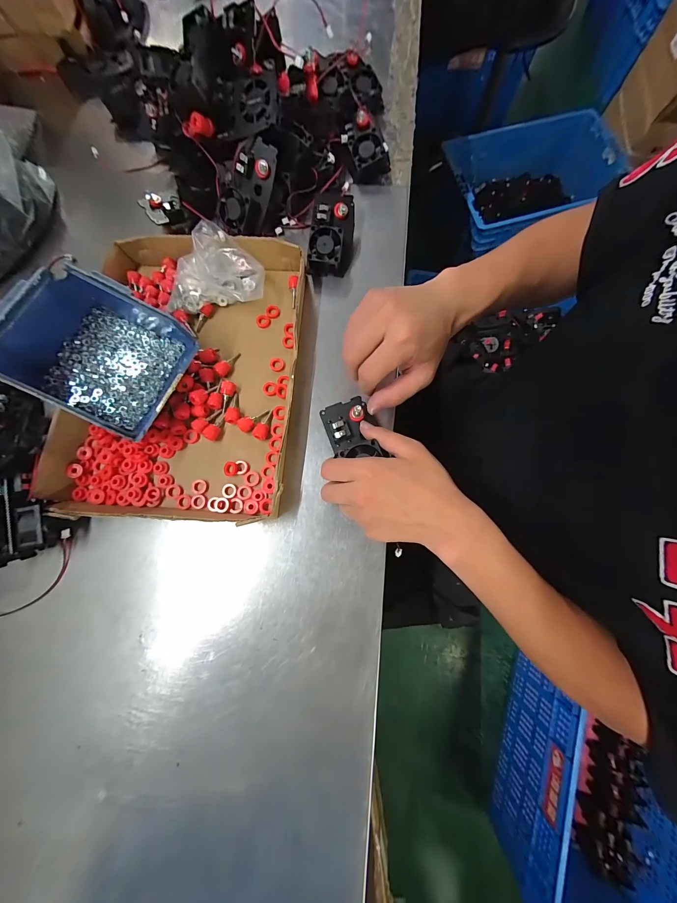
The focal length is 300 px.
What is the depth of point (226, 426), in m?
0.307
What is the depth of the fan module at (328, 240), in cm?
36.0
